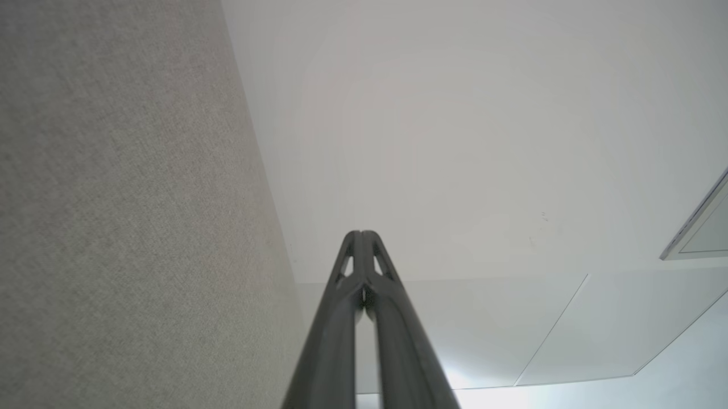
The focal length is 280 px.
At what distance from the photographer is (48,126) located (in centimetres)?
12.5

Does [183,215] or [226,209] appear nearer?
[183,215]

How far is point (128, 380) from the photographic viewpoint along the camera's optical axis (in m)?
0.166

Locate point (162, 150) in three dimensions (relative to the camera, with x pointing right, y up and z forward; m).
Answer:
(-0.145, 0.033, 0.201)

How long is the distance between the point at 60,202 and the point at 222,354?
0.209m

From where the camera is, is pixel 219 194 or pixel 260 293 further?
pixel 260 293

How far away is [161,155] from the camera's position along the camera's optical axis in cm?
20.0

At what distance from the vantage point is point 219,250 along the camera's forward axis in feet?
0.888

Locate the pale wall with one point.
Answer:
(455, 142)

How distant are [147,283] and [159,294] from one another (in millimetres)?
15

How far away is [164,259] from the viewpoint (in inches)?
7.77

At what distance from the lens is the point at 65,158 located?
0.133 m

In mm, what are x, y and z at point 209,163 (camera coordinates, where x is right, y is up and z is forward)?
(-144, 31, 262)

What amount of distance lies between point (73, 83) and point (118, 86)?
0.095ft

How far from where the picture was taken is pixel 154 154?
0.193m

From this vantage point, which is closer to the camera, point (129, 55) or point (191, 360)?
point (129, 55)

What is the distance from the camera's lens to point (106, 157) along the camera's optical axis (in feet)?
0.511

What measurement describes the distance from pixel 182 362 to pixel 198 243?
9.3 centimetres
